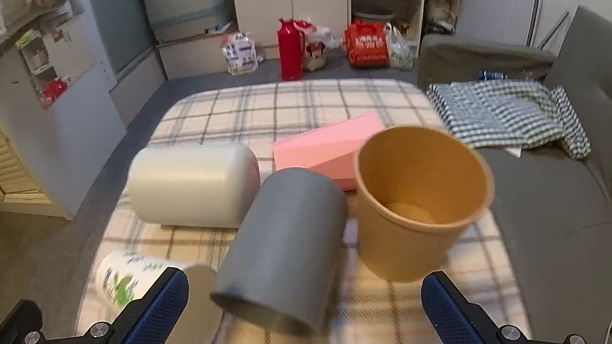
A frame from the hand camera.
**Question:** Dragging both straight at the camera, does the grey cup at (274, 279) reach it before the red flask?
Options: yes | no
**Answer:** yes

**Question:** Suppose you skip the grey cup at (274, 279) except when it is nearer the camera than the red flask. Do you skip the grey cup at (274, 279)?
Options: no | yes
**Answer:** no

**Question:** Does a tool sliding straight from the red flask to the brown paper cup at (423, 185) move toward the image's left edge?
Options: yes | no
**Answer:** no

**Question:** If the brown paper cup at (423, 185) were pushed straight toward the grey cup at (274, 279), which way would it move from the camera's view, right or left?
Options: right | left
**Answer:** left

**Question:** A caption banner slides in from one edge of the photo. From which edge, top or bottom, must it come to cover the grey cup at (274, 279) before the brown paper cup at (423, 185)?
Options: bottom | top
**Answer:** bottom

